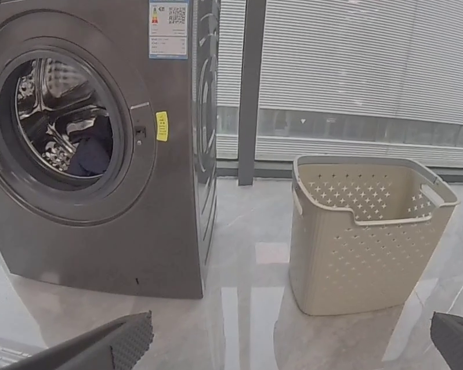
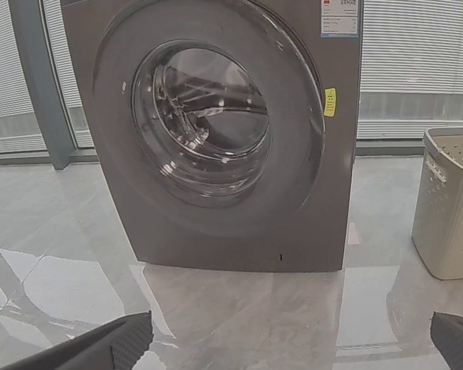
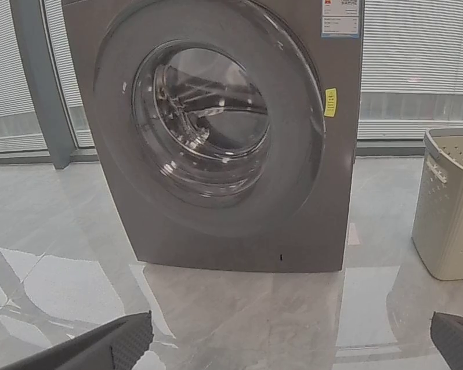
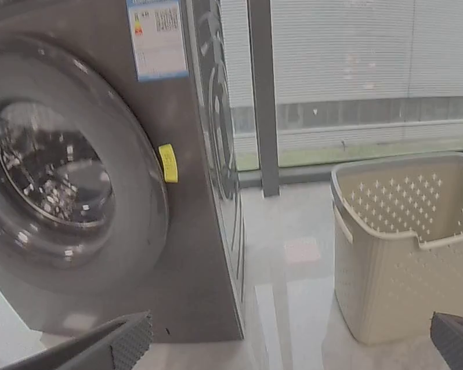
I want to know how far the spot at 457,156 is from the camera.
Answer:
59.9cm or so.
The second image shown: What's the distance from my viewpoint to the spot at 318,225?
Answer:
Maybe 68.3cm.
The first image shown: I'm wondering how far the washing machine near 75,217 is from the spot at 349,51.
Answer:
approx 116.3cm
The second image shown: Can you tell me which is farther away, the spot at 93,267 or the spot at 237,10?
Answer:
The spot at 93,267, by depth.
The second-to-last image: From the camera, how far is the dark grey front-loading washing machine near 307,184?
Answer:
It's roughly 62.2cm from the lens.
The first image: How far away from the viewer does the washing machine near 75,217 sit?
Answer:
I'd estimate 66.6cm.
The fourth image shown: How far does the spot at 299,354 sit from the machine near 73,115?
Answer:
Approximately 64.1cm.
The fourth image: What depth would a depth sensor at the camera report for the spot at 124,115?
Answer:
Estimated at 39.6cm.
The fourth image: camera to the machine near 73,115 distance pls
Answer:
Somewhere near 40.1cm.
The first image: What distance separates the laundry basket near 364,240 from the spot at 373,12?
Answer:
Looks like 99.9cm.
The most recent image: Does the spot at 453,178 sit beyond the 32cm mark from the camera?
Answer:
Yep
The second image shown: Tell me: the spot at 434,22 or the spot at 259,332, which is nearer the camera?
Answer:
Looks like the spot at 259,332.
